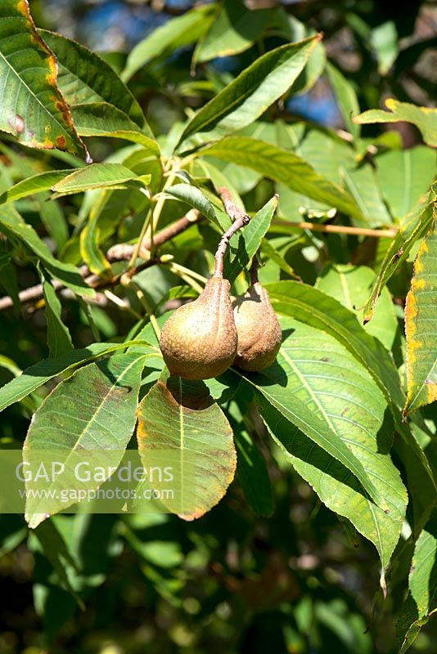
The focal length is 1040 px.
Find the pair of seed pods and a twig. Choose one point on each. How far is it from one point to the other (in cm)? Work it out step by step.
Pair of seed pods: at (222, 332), depth ~ 51.9 cm
Twig: at (339, 228), depth ~ 74.0 cm
Gap across the image ~ 11.1 cm
Depth gap = 74.0 - 51.9 = 22.1 cm
Straight-line distance = sqrt(gap across the image**2 + depth gap**2) = sqrt(11.1**2 + 22.1**2) = 24.7 cm
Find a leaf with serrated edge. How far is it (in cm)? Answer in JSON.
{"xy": [344, 423], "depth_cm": 56.6}
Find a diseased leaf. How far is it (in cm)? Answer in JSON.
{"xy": [83, 423], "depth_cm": 51.6}
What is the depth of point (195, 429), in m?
0.524
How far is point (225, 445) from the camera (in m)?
0.518
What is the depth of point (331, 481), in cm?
54.3
